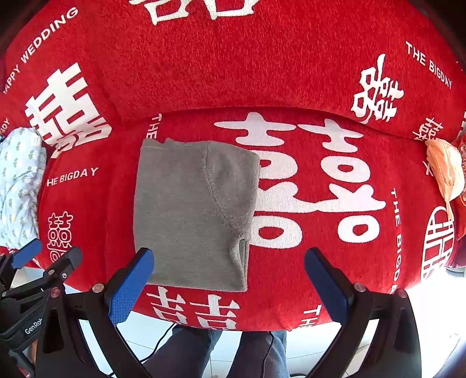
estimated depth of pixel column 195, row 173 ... 334 mm
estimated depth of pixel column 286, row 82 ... 299 mm
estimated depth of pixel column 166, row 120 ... 452 mm
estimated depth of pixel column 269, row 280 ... 317 mm
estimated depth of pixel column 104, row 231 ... 402 mm
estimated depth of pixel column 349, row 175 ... 351 mm
